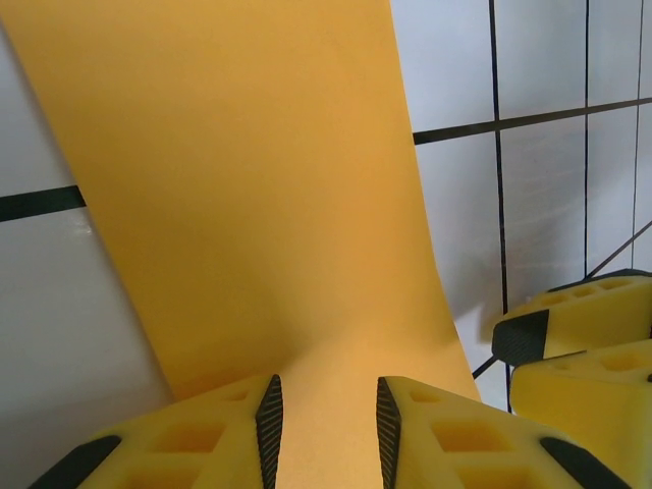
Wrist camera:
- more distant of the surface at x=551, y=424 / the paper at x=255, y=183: surface at x=551, y=424
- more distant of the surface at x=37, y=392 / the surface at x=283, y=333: surface at x=283, y=333
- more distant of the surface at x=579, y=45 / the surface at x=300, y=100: surface at x=579, y=45
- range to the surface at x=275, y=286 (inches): 4.0
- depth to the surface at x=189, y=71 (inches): 3.3
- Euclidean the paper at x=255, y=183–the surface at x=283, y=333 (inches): 1.5
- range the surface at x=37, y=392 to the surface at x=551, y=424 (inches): 5.0
